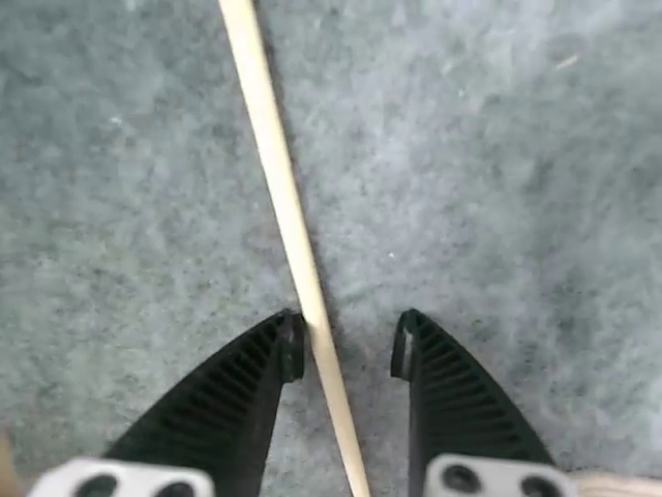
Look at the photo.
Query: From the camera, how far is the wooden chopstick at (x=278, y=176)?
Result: 105 mm
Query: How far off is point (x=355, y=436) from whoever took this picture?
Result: 140 mm
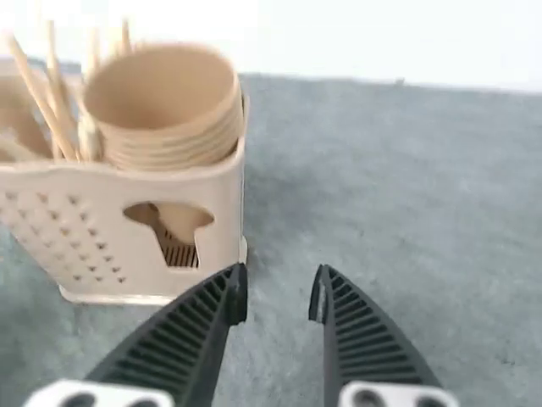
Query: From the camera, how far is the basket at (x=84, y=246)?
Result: 232 mm
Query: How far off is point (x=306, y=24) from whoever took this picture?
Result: 459 mm
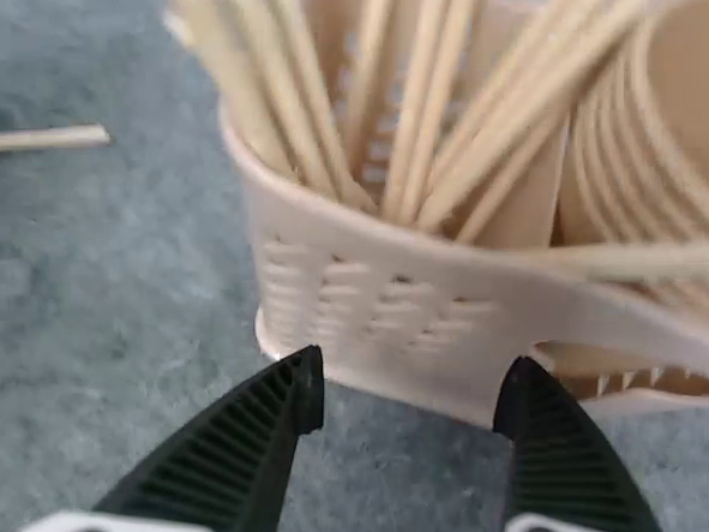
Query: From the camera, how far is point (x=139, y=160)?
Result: 265 mm
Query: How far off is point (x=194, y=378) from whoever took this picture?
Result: 231 mm
